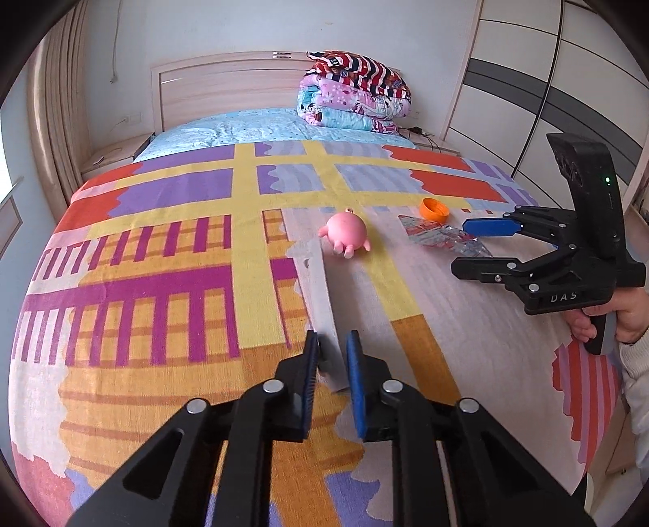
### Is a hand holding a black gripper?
Yes, a hand on the right is holding a black gripper.

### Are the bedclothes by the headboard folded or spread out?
Folded and stacked

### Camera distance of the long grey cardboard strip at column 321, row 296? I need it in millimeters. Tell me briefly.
Its depth is about 140 mm.

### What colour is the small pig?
The small pig is pink.

